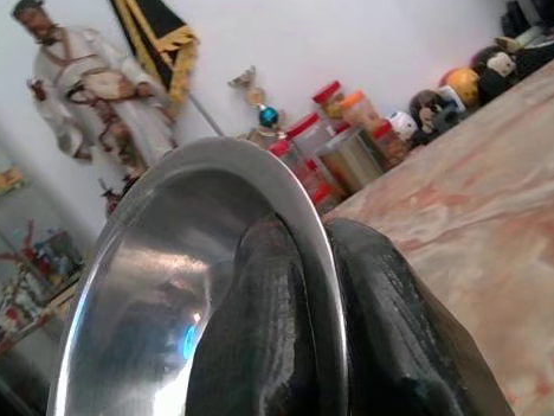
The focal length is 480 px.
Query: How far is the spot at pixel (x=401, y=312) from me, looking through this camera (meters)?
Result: 0.065 m
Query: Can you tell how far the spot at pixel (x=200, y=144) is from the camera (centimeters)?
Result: 13.6 cm
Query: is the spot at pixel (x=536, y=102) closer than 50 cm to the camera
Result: no
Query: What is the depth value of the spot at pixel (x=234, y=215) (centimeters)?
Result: 14.4 cm
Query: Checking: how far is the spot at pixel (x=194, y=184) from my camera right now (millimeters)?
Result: 142 mm
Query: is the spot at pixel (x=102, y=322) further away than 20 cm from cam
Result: no
